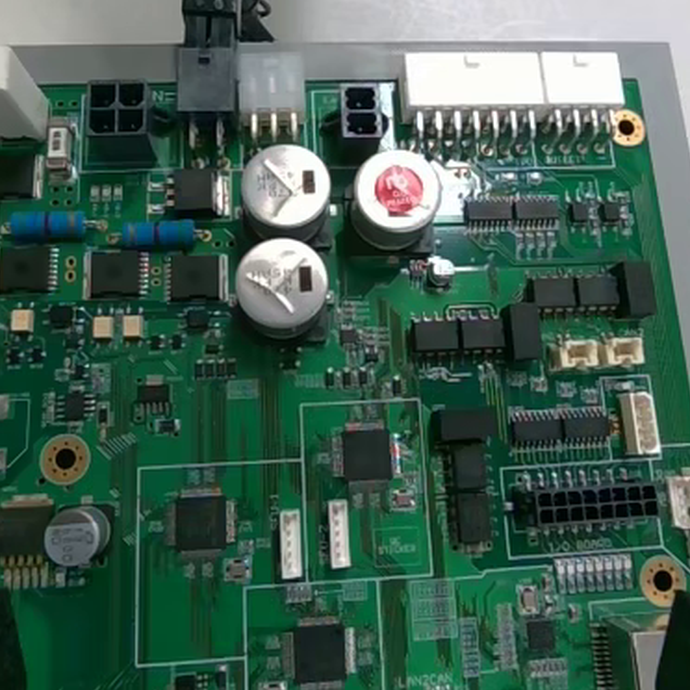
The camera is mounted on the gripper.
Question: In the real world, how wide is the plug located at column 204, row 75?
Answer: Approx. 1.2 centimetres.

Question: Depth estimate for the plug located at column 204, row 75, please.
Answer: Approx. 15.2 centimetres.

